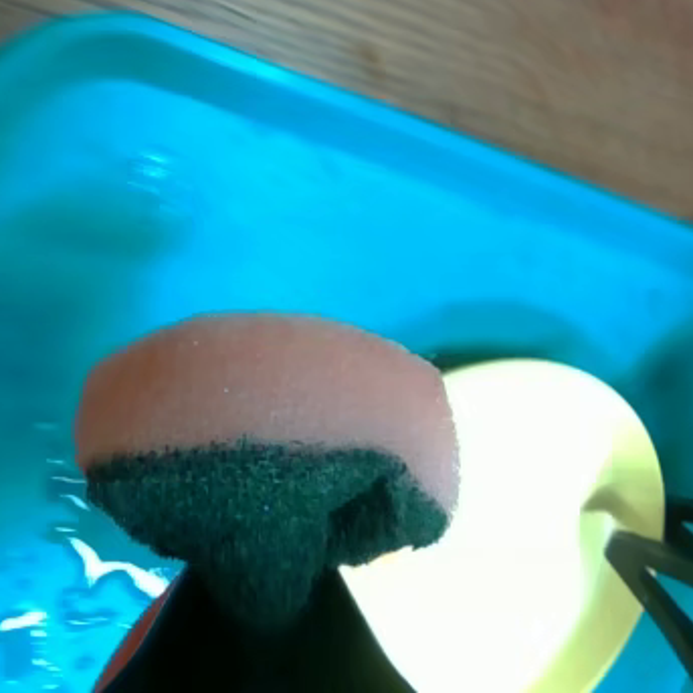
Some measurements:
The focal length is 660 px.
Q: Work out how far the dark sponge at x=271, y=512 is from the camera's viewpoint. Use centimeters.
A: It's roughly 6.7 cm from the lens.
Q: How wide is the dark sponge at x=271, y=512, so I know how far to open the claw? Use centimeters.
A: I'd say 1.9 cm.
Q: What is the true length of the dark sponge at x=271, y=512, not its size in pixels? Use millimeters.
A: Maybe 35 mm.
